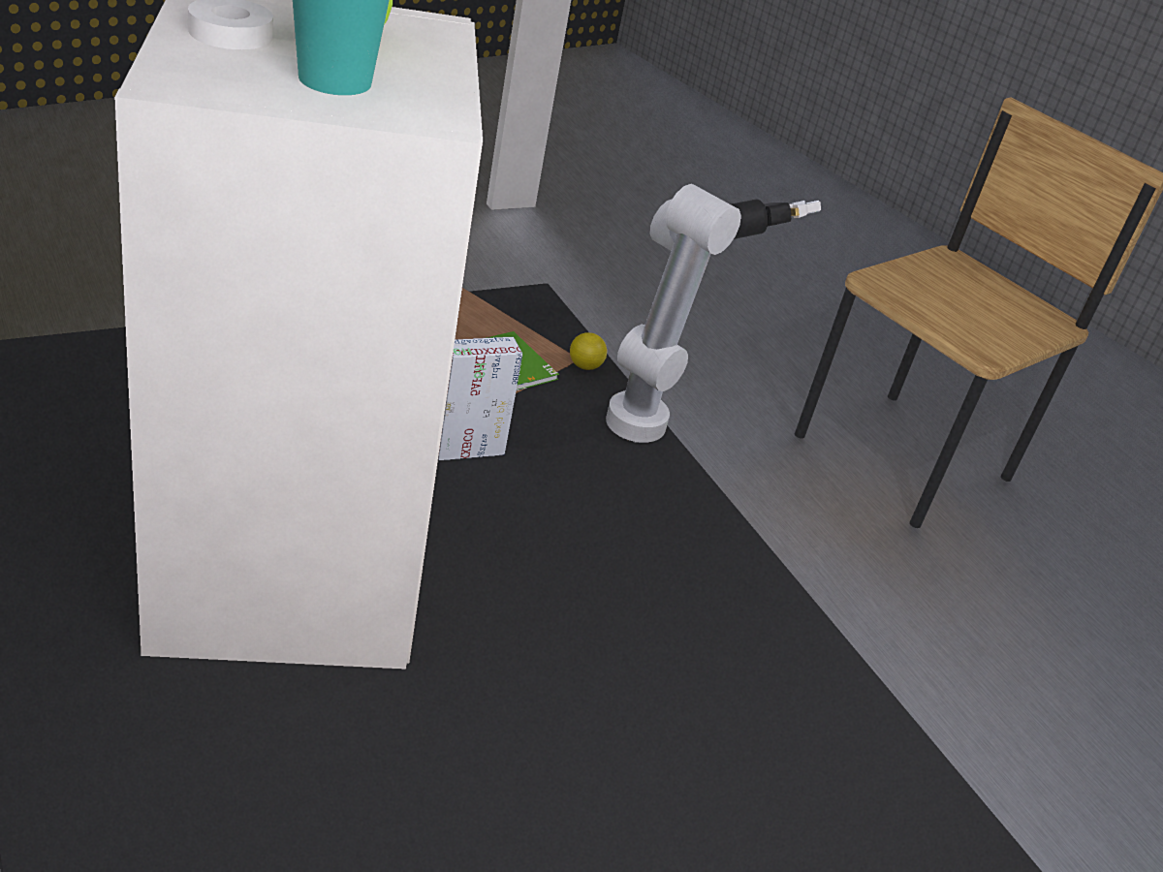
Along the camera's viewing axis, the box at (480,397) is 1.61 metres out.
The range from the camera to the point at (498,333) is 1.93 metres.
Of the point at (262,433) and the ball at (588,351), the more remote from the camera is the ball at (588,351).
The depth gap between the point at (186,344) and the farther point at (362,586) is 0.20 metres.
